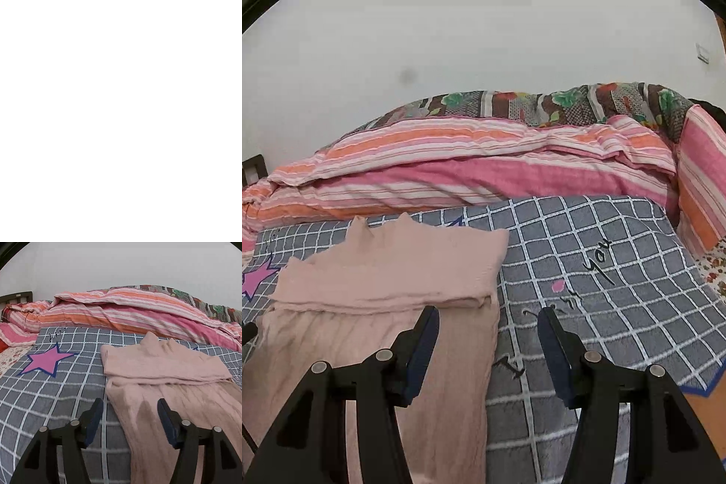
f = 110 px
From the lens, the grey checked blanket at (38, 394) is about 0.16 m away.
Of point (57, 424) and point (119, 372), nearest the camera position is point (57, 424).
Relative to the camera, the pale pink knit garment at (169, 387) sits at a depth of 0.19 m.
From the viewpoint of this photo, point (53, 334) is 0.36 m away.
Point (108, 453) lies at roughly 0.10 m from the camera.
